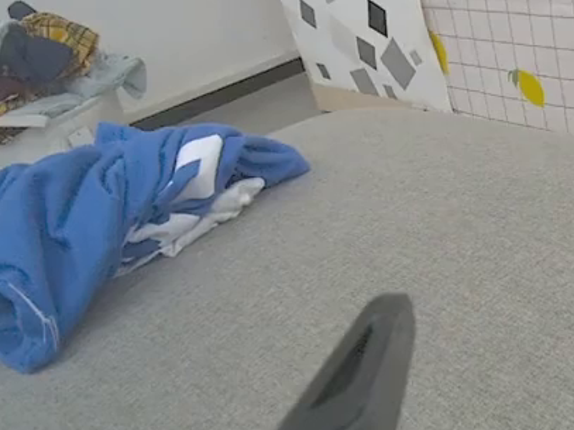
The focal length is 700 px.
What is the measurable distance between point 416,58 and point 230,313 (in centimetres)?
111.2

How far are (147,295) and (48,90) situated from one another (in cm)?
125.4

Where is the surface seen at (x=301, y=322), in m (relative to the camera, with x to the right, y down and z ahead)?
(0.007, 0.053, 0.358)

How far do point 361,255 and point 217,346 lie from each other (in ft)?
0.29

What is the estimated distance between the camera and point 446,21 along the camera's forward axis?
1.27 metres

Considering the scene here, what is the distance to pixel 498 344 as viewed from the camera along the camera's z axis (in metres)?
0.28

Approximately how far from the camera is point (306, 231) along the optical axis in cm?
44.4

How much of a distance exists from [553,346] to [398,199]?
190mm

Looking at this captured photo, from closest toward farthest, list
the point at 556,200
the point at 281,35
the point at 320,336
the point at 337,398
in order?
the point at 337,398, the point at 320,336, the point at 556,200, the point at 281,35

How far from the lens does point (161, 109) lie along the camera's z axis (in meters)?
2.19

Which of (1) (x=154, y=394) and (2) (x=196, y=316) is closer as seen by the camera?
(1) (x=154, y=394)

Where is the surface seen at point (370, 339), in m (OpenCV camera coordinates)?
(0.011, 0.017, 0.099)

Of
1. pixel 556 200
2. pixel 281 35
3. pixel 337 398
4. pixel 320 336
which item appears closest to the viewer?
pixel 337 398

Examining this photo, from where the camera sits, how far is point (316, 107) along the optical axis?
6.396ft

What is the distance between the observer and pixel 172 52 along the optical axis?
216.4cm

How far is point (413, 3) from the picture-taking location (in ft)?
4.36

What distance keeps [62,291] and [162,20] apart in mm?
1820

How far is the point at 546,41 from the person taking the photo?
108.2 cm

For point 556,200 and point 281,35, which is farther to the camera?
point 281,35

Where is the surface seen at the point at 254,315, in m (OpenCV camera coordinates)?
(-0.015, 0.051, 0.379)

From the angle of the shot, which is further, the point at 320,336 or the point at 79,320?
the point at 79,320

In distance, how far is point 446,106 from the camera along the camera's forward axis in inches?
55.32
